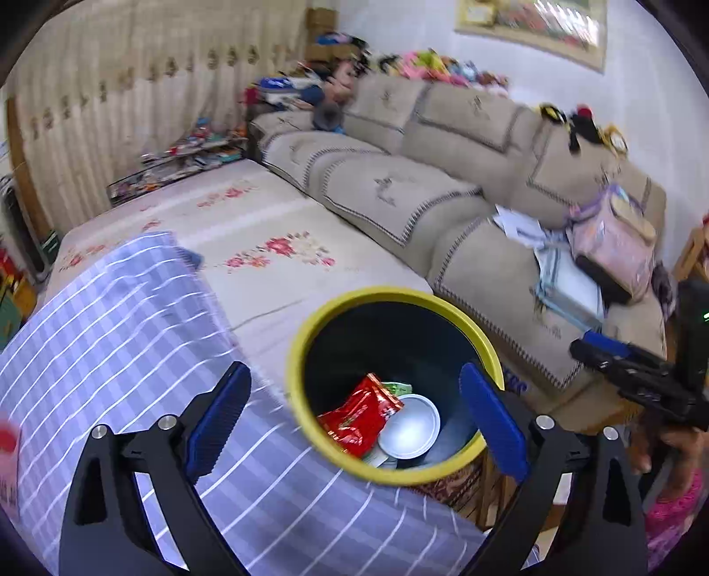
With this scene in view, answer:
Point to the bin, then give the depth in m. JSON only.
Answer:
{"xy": [399, 310], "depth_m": 0.347}

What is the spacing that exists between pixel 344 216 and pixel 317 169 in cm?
30.5

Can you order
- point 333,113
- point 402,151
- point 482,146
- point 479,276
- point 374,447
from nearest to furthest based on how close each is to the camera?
point 374,447
point 479,276
point 482,146
point 402,151
point 333,113

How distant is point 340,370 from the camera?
36.4 cm

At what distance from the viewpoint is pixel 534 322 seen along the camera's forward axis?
0.680 metres

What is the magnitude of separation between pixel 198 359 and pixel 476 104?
5.198 feet

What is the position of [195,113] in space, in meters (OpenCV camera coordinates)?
(-1.403, -1.610, 1.752)

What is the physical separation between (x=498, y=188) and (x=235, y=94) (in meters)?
2.340

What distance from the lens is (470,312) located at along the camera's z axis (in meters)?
0.864

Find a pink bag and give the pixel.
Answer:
[616,239]

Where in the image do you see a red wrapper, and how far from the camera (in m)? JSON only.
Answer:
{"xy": [359, 417], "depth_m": 0.319}

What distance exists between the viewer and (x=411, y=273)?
1.080 m

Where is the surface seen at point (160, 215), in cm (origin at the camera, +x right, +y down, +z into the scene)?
(-118.2, -47.9, 133.4)

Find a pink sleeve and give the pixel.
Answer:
(673, 514)

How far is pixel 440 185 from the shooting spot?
3.507 feet

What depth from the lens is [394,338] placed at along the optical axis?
0.371m

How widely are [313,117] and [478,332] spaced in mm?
1963

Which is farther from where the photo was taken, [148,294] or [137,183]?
[137,183]

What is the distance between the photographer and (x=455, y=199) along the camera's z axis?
1006mm

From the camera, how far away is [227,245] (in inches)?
44.98

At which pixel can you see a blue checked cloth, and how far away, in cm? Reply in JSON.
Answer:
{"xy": [132, 336], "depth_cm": 19.6}

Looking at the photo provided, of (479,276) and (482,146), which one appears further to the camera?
(482,146)
